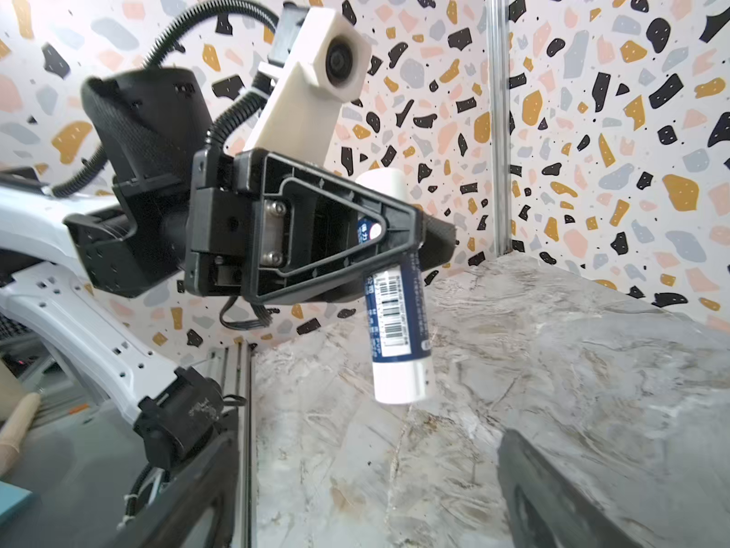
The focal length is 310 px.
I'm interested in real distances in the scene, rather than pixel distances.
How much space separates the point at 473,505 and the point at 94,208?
1.486 ft

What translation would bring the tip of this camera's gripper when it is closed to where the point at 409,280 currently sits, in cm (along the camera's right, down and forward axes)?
(1.7, -4.7, 2.7)

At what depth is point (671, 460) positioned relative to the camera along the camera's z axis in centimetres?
33.0

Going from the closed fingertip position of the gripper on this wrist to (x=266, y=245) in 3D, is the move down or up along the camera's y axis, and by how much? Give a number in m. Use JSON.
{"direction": "up", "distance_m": 0.062}

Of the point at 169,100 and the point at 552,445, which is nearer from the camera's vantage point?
the point at 169,100

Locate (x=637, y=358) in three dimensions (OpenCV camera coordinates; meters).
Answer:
(0.405, 0.117, 0.451)

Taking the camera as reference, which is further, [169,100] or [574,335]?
[574,335]

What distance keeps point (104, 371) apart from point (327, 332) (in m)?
0.40

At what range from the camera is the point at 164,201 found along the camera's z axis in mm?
215

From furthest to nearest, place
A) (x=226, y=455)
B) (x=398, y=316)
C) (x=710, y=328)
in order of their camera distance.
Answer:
(x=710, y=328)
(x=398, y=316)
(x=226, y=455)

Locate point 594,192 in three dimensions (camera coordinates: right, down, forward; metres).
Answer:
(0.459, -0.153, 0.605)

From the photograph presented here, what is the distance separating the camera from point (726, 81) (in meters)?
0.40

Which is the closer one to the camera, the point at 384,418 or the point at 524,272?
the point at 384,418

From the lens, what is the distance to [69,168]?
1.758 feet

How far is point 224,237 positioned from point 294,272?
3.6 cm

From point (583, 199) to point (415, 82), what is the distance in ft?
1.41

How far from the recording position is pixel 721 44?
398mm

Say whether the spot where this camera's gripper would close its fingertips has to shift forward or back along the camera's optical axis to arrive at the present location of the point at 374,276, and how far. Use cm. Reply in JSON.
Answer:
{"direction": "forward", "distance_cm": 2.9}

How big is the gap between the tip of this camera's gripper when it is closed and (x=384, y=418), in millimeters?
393

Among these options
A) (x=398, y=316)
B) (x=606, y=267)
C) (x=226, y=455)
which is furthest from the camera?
(x=606, y=267)

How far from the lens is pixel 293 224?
141mm

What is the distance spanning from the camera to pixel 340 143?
67.4 centimetres

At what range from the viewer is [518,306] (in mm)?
617

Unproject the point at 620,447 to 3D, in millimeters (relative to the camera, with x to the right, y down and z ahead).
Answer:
(295, 187, 352)

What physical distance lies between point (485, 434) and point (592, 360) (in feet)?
0.70

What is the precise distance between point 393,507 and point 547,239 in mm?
657

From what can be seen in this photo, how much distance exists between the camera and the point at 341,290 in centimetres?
16.9
